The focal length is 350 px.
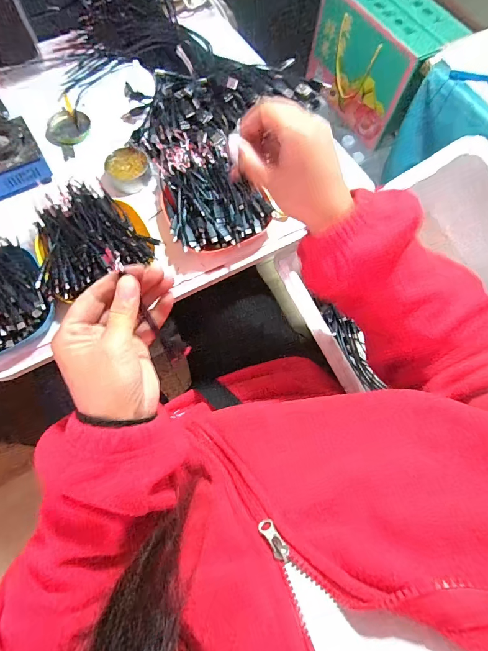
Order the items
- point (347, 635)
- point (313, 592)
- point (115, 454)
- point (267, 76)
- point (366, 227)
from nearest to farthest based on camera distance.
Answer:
1. point (347, 635)
2. point (313, 592)
3. point (115, 454)
4. point (366, 227)
5. point (267, 76)

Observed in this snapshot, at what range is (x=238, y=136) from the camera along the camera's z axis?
1.001ft

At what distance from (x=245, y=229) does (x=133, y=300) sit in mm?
219

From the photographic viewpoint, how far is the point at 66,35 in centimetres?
58.6

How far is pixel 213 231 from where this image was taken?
0.429 meters

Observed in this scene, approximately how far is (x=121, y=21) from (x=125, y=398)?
707 mm

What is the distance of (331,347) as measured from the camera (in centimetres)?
52.7

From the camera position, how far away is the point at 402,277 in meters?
0.315

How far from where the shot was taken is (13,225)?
0.433 metres

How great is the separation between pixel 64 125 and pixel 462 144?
597mm

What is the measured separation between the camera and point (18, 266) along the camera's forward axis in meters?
0.414

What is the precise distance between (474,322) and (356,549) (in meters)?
0.222

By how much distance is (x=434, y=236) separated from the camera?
691 millimetres

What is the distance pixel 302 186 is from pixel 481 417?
0.219m

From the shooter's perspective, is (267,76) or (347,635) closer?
(347,635)

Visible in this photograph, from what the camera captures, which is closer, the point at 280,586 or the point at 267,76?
the point at 280,586

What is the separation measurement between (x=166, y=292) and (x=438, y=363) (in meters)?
0.254

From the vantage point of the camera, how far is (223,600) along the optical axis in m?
0.206

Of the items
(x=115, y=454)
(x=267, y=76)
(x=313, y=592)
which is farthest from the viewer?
(x=267, y=76)

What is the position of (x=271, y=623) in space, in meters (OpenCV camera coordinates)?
(0.014, 0.161, 0.194)

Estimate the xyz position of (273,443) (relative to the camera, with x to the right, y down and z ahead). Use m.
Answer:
(0.026, 0.104, 0.313)

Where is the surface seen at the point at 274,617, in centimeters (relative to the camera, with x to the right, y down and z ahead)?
(1.6, 16.0, 19.7)

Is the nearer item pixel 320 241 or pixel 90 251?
pixel 320 241
